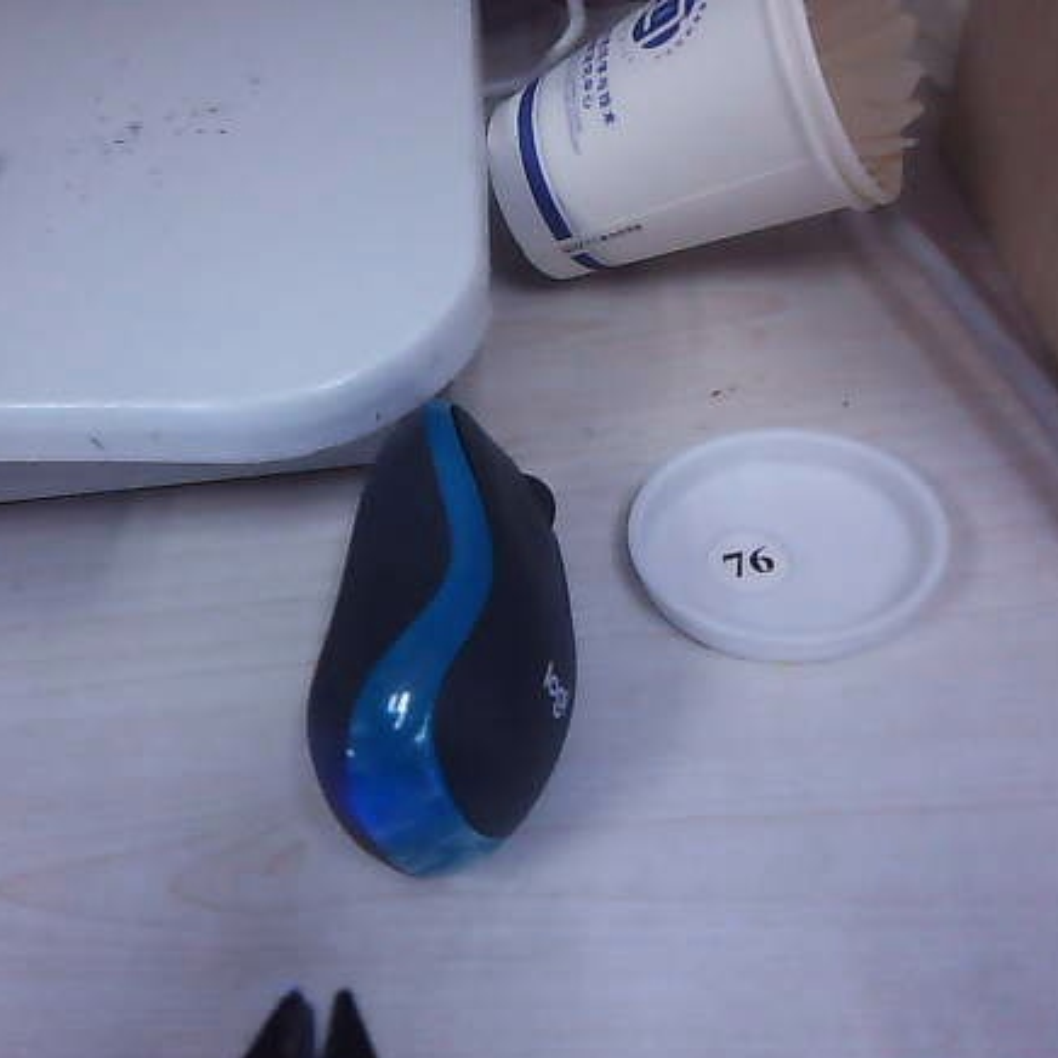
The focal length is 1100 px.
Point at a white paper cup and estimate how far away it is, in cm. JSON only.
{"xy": [687, 132], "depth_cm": 27.0}
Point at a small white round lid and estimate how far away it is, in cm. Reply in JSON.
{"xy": [785, 544], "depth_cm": 25.1}
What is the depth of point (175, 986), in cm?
20.8
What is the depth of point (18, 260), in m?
0.282
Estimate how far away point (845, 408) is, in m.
0.279
